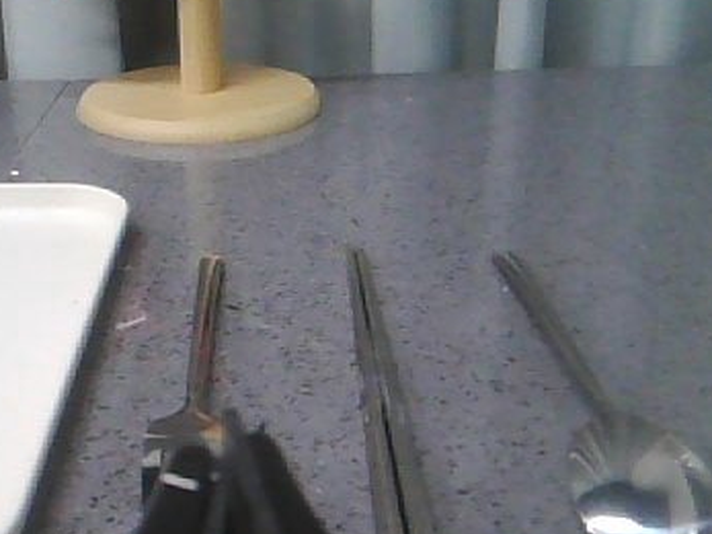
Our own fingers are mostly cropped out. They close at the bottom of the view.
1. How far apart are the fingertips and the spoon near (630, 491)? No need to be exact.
About 188 mm.
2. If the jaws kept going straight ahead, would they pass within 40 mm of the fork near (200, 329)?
Nope.
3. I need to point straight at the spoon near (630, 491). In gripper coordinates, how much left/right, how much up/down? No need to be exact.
Right 107 mm; down 84 mm.
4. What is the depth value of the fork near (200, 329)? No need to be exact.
About 357 mm.
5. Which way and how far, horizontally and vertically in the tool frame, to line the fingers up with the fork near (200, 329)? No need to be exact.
Left 8 mm; down 84 mm.
